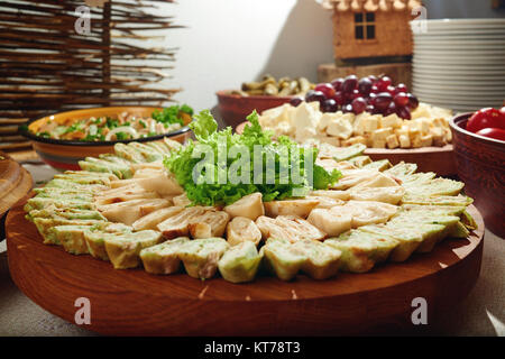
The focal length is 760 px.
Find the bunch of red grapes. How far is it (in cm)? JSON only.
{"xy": [363, 97], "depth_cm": 114.3}
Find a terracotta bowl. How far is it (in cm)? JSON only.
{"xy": [85, 149], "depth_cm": 102.0}
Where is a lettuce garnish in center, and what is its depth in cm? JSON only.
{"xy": [238, 164], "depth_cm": 76.1}
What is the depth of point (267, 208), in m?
0.76
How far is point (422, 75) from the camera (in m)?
1.25
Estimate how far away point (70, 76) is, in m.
1.34
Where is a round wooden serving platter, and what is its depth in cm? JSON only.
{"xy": [242, 301], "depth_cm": 64.1}
